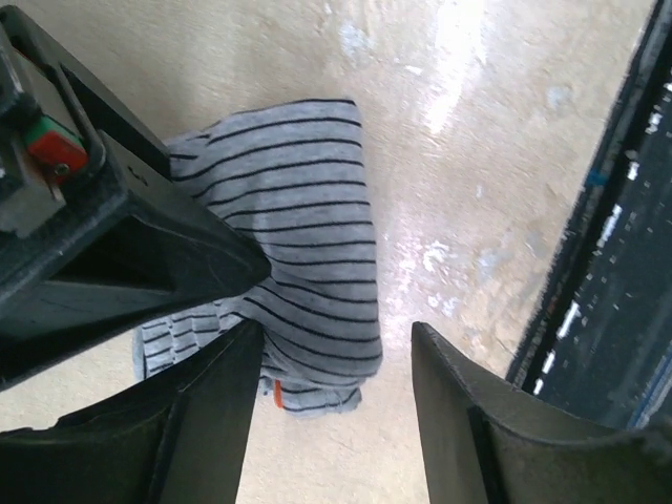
[request] Depth reading at the surface at 542,392?
a: 8.4 in
b: 18.4 in
c: 12.5 in
[reply] a
[request] Checking: how far is the surface at 175,260 from the surface at 175,386?
a: 0.4 in
b: 1.6 in
c: 1.0 in
d: 0.7 in
[reply] b
[request] Distance of the surface at 541,27 relative to the surface at 110,40?
a: 5.8 in
b: 11.2 in
[reply] a
[request] Give me the range from the camera to the surface at 175,260.
a: 4.7 in
b: 3.4 in
[reply] a
